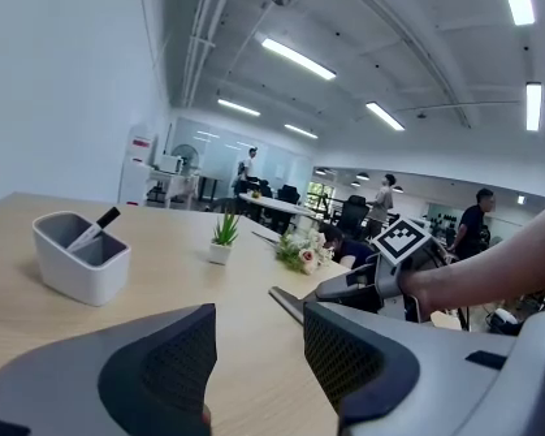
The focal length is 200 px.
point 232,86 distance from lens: 4.64 m.
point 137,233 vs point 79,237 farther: Point 137,233.
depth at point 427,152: 4.04 m.
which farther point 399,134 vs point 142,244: Point 399,134.
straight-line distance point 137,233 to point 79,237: 0.24 m.
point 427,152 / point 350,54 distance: 3.02 m.
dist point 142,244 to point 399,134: 5.93 m.
